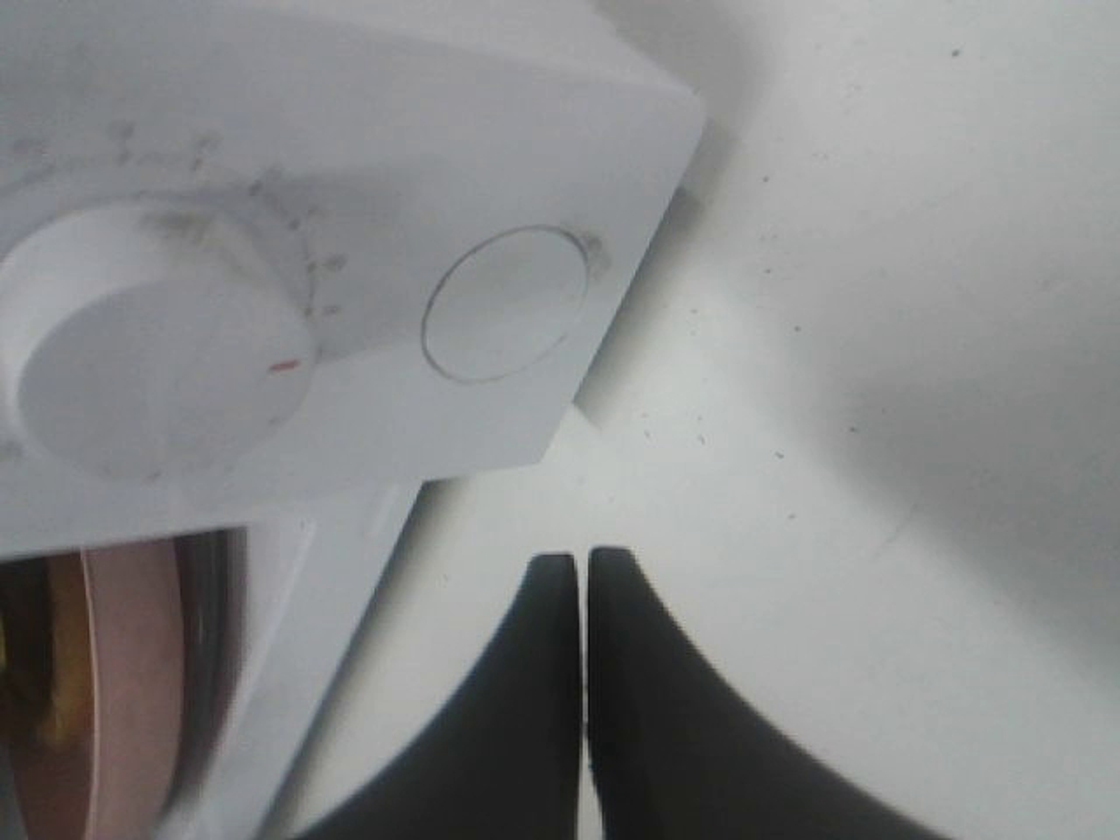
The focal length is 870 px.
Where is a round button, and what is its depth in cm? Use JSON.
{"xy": [510, 303], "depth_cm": 16.1}
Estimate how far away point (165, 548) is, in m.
0.27
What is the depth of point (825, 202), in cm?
16.4
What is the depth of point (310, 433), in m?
0.16
